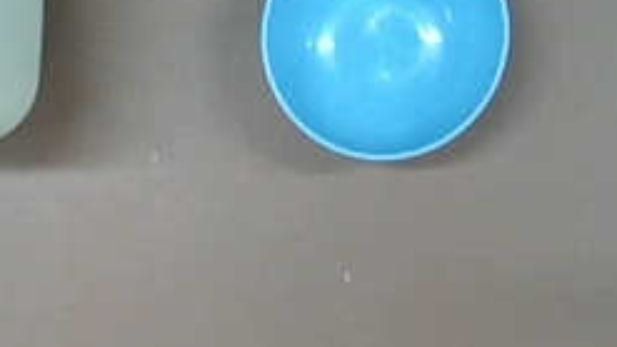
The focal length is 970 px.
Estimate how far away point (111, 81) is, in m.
0.596
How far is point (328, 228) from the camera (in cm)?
59.8
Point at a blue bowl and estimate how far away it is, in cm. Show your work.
Location: (385, 28)
Edges: (263, 33), (508, 33)
Span in pixels = 508 - 263 = 245 px
Real span: about 13.6 cm
Depth = focal length * real span / span in pixels = 970 * 13.6 / 245 = 53.8 cm
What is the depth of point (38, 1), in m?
0.559
